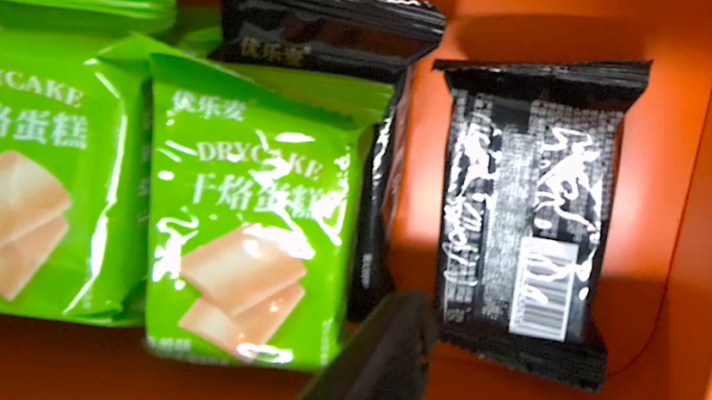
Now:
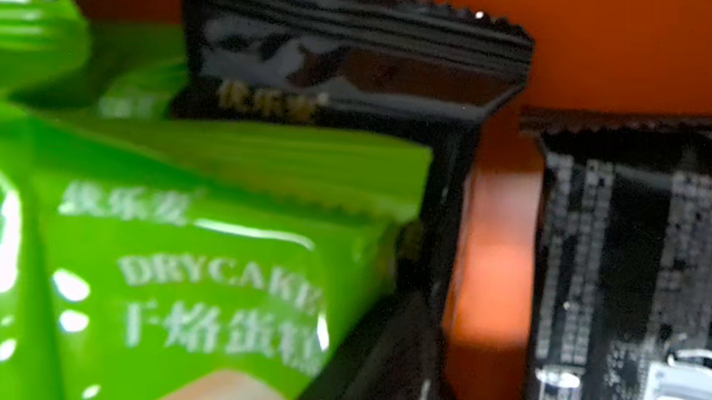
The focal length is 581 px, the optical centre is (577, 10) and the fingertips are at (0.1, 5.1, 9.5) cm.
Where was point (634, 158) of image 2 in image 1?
[506, 91]
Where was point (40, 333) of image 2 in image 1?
[126, 197]
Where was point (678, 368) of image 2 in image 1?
[541, 241]
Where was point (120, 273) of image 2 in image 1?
[196, 152]
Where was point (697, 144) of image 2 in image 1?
[550, 82]
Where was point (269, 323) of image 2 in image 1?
[284, 191]
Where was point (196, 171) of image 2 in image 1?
[256, 85]
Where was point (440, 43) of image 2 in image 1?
[384, 18]
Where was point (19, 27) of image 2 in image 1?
[135, 2]
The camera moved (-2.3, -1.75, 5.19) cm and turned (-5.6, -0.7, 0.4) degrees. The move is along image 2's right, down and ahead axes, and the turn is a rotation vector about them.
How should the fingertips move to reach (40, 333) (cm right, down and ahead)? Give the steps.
Same point in image 1: (126, 197)
Lens distortion: small
With the camera's turn undone = (126, 197) rotated by (5.6, 0.7, -0.4) degrees = (150, 138)
Shift in y = 138 - 333 = -195 px
Pixels from centre = 138 - 10 = 128 px
Depth = (focal length · move down - pixels from centre · move ahead) / shift = (581 · (-1.75) - 128 · 5.19) / (-195) = (-1016.75 - 664.32) / (-195) = -1681.07 / (-195) = 8.6 cm
Right of the camera ≈ -8.0 cm
Down from the camera ≈ 4.5 cm
Offset = (right, down, depth) - fingertips = (-8.0, 4.5, 8.6) - (0.1, 5.1, 9.5) = (-8.1, -0.6, -0.9) cm
Is that point where the fingertips would close? no
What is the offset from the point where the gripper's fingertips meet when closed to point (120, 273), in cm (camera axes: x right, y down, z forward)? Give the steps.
Same point in image 1: (196, 152)
Lens distortion: small
With the camera's turn undone = (196, 152) rotated by (5.6, 0.7, -0.4) degrees = (214, 95)
Shift in y = 95 - 273 = -178 px
Pixels from centre = 95 - 10 = 85 px
Depth = (focal length · move down - pixels from centre · move ahead) / shift = (581 · (-1.75) - 85 · 5.19) / (-178) = (-1016.75 - 441.15) / (-178) = -1457.9 / (-178) = 8.2 cm
Right of the camera ≈ -6.5 cm
Down from the camera ≈ 3.5 cm
Offset = (right, down, depth) - fingertips = (-6.5, 3.5, 8.2) - (0.1, 5.1, 9.5) = (-6.6, -1.6, -1.3) cm
Is that point where the fingertips would close? no
